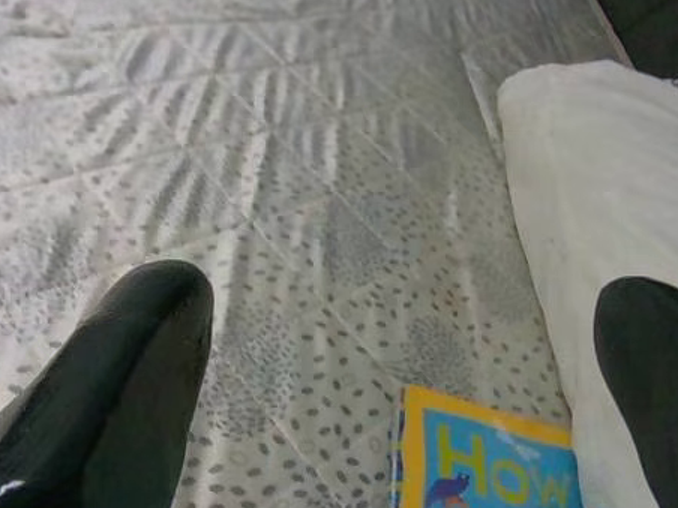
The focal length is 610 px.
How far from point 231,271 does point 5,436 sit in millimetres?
406

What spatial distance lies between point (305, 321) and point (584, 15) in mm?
926

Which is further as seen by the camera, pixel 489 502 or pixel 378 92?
pixel 378 92

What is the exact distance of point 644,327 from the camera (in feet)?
0.288

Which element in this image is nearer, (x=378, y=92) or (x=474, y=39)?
(x=378, y=92)

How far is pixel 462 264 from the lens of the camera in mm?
558

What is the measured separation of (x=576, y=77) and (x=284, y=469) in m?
0.522

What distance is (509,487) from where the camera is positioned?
1.336ft

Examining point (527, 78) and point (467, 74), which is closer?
point (527, 78)

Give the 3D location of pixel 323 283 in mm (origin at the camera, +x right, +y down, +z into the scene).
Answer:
(-12, 24, 484)

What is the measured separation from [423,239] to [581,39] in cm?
66.0

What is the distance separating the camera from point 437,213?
0.594 m

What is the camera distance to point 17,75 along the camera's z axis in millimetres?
547

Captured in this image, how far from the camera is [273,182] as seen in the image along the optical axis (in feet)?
1.806

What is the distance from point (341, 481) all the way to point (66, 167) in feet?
1.063

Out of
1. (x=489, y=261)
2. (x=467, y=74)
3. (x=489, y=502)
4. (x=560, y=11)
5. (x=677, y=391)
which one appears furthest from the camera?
(x=560, y=11)

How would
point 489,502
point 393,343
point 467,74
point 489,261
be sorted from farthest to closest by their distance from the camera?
point 467,74 → point 489,261 → point 393,343 → point 489,502

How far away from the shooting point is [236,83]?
63.6 centimetres

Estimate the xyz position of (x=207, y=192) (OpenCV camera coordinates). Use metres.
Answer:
(-0.109, -0.051, 0.515)

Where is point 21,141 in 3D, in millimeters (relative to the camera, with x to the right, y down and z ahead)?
(-252, -90, 495)

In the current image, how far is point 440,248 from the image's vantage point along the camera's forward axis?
56.1 centimetres

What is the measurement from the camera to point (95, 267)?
434mm

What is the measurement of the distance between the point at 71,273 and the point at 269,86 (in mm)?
315
